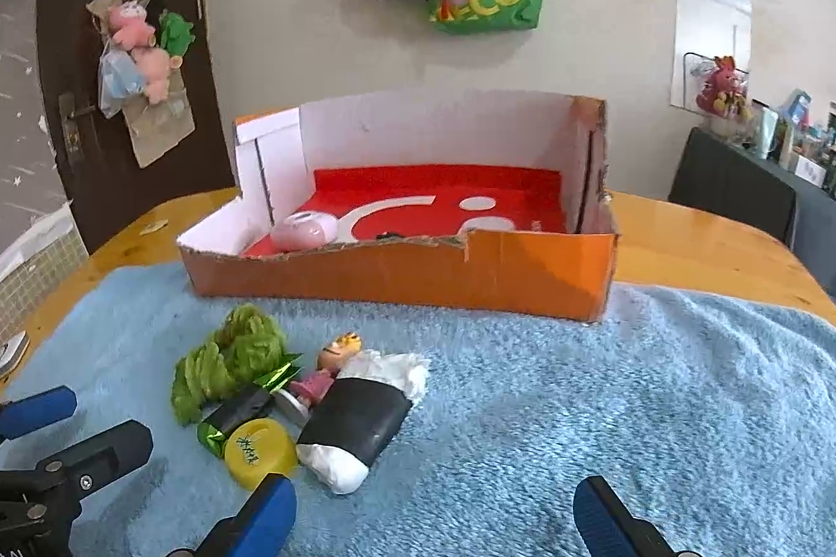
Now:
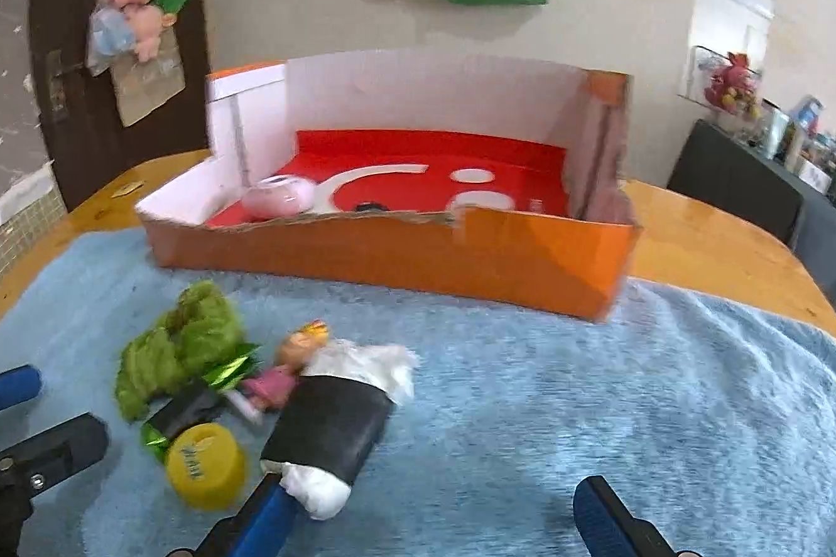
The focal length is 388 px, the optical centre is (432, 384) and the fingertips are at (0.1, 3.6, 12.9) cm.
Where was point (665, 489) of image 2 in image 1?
[658, 456]
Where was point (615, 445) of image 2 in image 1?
[610, 421]
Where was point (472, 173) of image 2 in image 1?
[476, 200]
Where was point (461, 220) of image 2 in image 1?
[466, 241]
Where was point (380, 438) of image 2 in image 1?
[402, 427]
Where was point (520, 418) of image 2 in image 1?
[525, 403]
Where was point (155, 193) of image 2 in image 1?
[191, 229]
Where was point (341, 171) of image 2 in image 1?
[358, 206]
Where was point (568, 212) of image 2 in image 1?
[565, 229]
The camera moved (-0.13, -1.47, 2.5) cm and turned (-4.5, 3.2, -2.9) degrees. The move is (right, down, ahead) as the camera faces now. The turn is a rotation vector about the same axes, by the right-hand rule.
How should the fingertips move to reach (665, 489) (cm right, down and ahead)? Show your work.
Match in image 1: (658, 456)
Lens distortion: too large to triangulate
Depth by eye ≈ 11.0 cm
Right of the camera ≈ 7.8 cm
Down from the camera ≈ 3.5 cm
From the fingertips = (right, down, depth) − fingertips = (7.8, 3.5, 11.0) − (0.1, 3.6, 12.9) = (7.7, -0.1, -1.9) cm
Between the fingers? no
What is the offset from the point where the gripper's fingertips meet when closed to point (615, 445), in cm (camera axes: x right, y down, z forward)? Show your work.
Match in image 1: (610, 421)
Lens distortion: noticeable, but triangulation still works here
Corrected for the turn = (610, 421) rotated by (4.5, -3.2, 2.9) degrees = (582, 398)
Shift in y = 398 − 445 = -47 px
Pixels from centre = 398 − 384 = 14 px
Depth = (focal length × move down − pixels from centre × move ahead) / shift = (388 × (-1.47) − 14 × 2.5) / (-47) = (-570.36 − 35) / (-47) = -605.36 / (-47) = 12.9 cm
Right of the camera ≈ 6.7 cm
Down from the camera ≈ 2.2 cm
From the fingertips = (right, down, depth) − fingertips = (6.7, 2.2, 12.9) − (0.1, 3.6, 12.9) = (6.6, -1.4, 0.0) cm
Between the fingers? no
